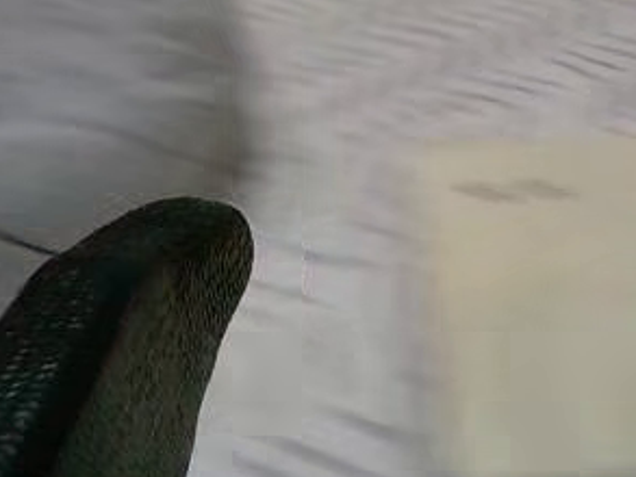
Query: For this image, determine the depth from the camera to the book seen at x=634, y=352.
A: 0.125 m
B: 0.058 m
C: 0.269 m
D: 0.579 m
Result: C
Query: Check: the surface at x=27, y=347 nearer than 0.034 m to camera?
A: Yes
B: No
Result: B
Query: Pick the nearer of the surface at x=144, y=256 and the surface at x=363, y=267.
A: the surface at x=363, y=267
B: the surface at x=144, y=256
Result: B
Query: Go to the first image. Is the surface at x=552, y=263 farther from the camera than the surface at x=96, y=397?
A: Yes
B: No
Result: A
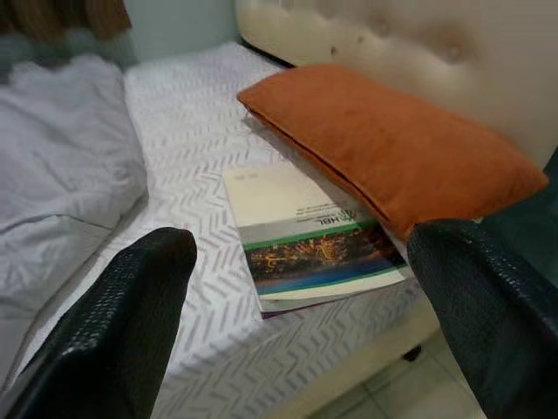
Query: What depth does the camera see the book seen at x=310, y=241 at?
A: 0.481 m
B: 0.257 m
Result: A
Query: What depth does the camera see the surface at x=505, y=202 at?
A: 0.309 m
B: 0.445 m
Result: B
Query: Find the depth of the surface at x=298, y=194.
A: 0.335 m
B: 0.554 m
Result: B
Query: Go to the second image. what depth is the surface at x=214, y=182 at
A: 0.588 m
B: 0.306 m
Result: A
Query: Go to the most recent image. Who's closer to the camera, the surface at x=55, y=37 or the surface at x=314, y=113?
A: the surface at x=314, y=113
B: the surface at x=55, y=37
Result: A
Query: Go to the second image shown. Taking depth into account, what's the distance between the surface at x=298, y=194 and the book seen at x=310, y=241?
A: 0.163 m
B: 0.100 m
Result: B
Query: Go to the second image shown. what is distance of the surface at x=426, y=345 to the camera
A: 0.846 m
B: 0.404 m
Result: A
